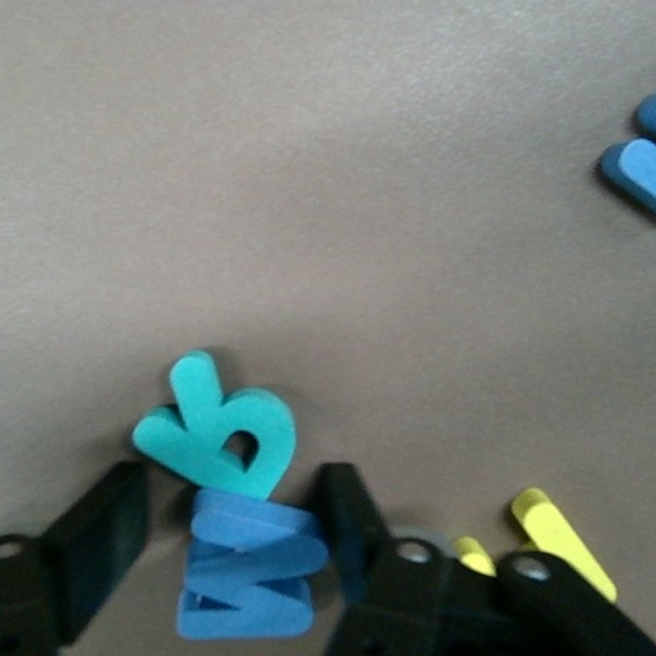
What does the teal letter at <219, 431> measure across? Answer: 0.029 metres
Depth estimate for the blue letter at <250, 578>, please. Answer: 0.141 metres
